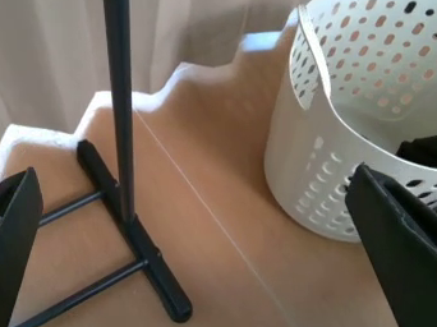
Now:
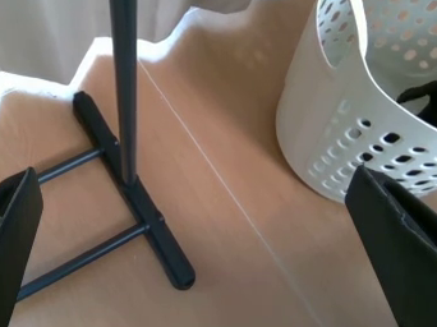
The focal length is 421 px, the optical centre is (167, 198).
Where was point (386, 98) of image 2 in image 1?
[352, 133]
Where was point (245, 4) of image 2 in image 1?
[230, 58]
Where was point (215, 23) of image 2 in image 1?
[204, 77]
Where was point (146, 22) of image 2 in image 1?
[141, 75]
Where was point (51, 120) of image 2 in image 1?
[57, 168]
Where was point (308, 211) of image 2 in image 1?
[298, 245]
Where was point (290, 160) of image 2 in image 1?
[279, 198]
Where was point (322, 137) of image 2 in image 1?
[303, 173]
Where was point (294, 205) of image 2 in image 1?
[284, 240]
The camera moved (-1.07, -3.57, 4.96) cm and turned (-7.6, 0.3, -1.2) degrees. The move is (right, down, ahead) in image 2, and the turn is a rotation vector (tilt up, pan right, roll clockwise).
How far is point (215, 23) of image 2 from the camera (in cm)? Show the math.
In image 1: (204, 77)
Lens distortion: small
Corrected for the turn = (204, 77) rotated by (7.6, -0.3, 1.2) degrees = (207, 15)
Shift in x = 207 - 215 = -8 px, too small to triangulate
Depth: about 89.9 cm
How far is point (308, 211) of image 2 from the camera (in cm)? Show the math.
In image 1: (298, 245)
Lens distortion: small
Corrected for the turn = (298, 245) rotated by (7.6, -0.3, 1.2) degrees = (294, 192)
Shift in y = 192 - 211 = -19 px
Pixels from centre = 192 - 198 = -6 px
Depth = (focal length * move down - pixels from centre * move ahead) / shift = (421 * (-3.57) - (-6) * 4.96) / (-19) = (-1502.97 - (-29.76)) / (-19) = -1473.21 / (-19) = 77.5 cm
